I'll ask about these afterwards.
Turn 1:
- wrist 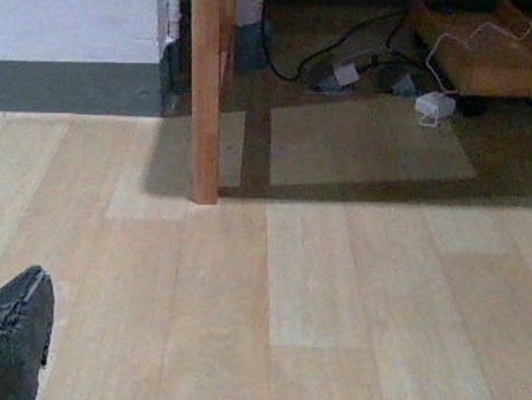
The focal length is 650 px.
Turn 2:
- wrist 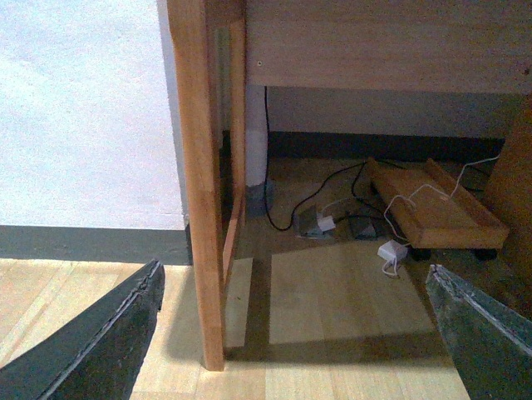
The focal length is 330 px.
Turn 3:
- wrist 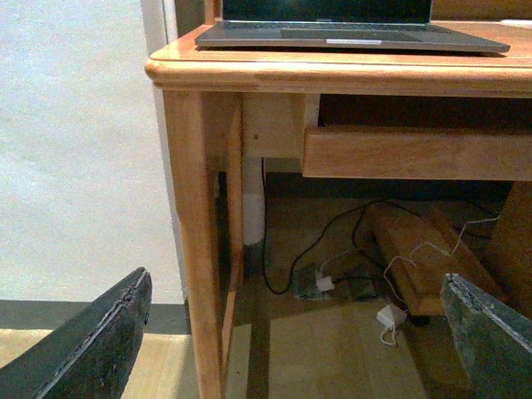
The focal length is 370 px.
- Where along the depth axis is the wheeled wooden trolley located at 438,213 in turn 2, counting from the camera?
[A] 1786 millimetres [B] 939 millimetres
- B
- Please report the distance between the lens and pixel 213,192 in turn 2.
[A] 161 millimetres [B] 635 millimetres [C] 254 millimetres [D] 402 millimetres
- D
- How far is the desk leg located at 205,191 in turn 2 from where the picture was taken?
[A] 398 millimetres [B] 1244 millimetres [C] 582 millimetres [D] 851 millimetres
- A
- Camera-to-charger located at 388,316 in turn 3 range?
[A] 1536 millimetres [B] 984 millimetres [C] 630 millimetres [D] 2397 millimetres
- B
